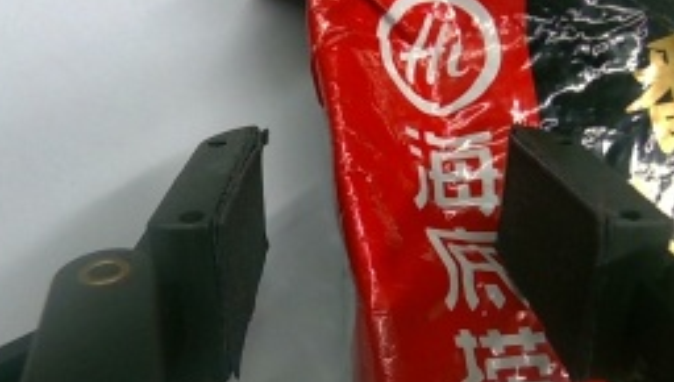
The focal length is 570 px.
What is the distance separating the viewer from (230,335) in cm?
7.9

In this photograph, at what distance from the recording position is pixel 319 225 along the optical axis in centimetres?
12.2

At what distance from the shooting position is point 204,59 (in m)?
0.131

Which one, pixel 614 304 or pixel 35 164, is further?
pixel 35 164

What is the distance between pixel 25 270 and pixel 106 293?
48mm

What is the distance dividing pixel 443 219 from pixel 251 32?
0.229 ft

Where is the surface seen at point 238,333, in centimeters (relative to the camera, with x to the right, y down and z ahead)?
(-1.4, 2.1, 8.3)

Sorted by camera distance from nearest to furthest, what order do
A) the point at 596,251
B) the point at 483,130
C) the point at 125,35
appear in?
the point at 596,251
the point at 483,130
the point at 125,35

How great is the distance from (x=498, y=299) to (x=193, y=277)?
4.7 centimetres

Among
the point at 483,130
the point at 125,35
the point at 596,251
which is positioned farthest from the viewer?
the point at 125,35

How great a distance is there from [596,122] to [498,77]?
0.020m

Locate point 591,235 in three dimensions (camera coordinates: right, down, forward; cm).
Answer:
(3.1, 0.5, 6.9)

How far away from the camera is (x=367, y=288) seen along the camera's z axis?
8.9 centimetres

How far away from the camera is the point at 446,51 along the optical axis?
110mm

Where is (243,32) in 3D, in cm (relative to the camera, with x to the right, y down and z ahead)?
(-2.2, -3.7, 13.6)

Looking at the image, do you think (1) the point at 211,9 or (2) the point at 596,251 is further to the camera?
(1) the point at 211,9

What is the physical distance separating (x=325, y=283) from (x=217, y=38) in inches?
2.47

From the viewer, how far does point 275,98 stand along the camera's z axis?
0.131 metres

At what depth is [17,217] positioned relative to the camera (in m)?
0.109

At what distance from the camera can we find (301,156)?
0.127 metres

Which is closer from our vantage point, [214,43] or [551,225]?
[551,225]

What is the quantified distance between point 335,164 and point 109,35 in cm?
6.6

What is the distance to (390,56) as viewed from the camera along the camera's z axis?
0.107m
